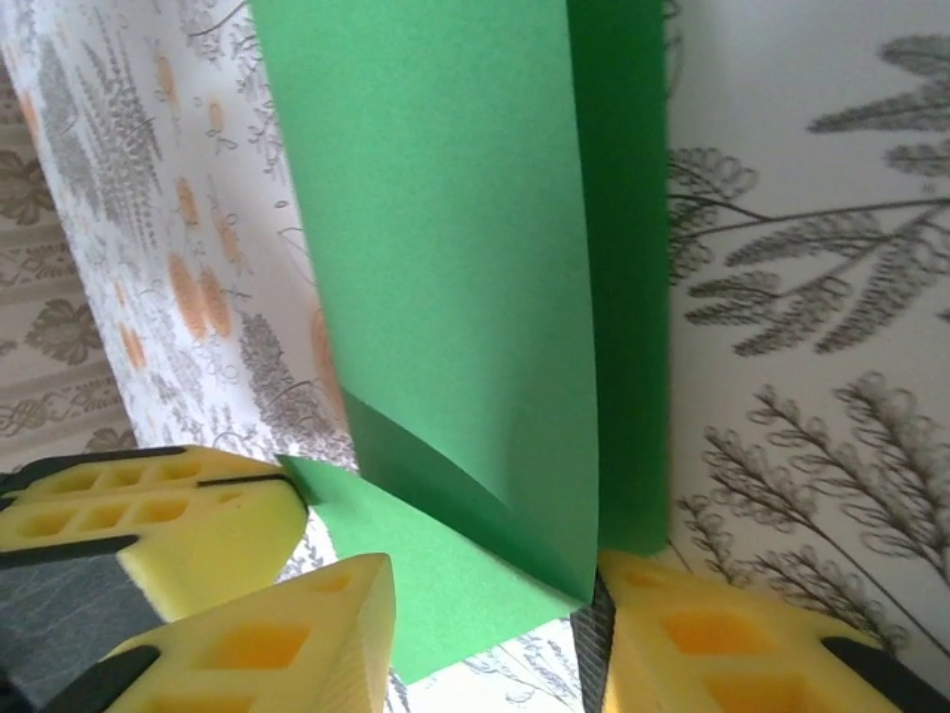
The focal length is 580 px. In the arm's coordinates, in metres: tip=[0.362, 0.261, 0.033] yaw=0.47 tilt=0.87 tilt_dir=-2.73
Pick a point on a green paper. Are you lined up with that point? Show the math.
Green paper: pixel (496, 602)
Where the gripper would land, going straight down: (551, 535)
Error right in the image ≈ -0.016 m
Error up in the image ≈ -0.029 m
Image right, in the arm's axes = (cos(yaw), sin(yaw)) = (cos(0.47), sin(0.47)) = (0.892, 0.453)
Image up, in the arm's axes = (-sin(yaw), cos(yaw)) = (-0.453, 0.892)
Move = error right · image right + error up · image up = -0.016 · (0.892, 0.453) + (-0.029) · (-0.453, 0.892) = (-0.001, -0.033) m
Target = tip + move = (0.362, 0.261) + (-0.001, -0.033) = (0.361, 0.228) m
Length of the move = √((-0.001)² + (-0.033)²) = 0.033 m
Lined up (within 0.02 m)? 0.033 ≥ 0.02, so no
